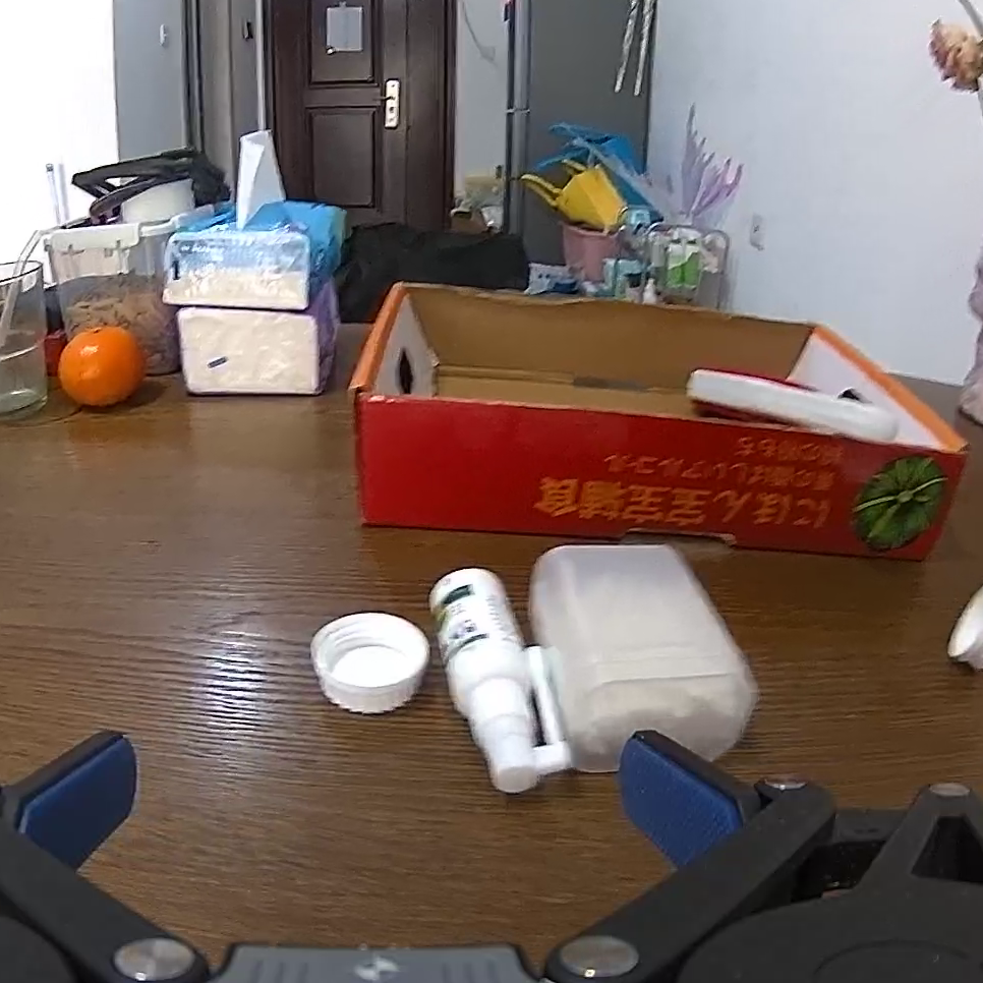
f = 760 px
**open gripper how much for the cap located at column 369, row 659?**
roughly 1.6 inches

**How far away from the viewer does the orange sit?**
Somewhere near 19.7 inches.

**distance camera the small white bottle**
It's 10.2 inches away.

